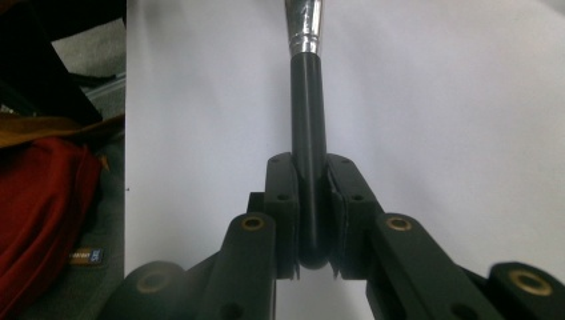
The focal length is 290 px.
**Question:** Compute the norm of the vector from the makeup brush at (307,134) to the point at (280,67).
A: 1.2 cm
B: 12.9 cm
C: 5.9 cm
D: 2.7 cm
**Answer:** B

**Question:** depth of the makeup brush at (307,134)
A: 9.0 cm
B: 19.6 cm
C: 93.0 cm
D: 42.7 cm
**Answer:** A

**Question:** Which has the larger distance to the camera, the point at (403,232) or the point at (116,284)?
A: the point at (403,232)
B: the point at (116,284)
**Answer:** B

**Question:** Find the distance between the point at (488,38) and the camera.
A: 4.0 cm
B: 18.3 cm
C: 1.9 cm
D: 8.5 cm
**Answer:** B

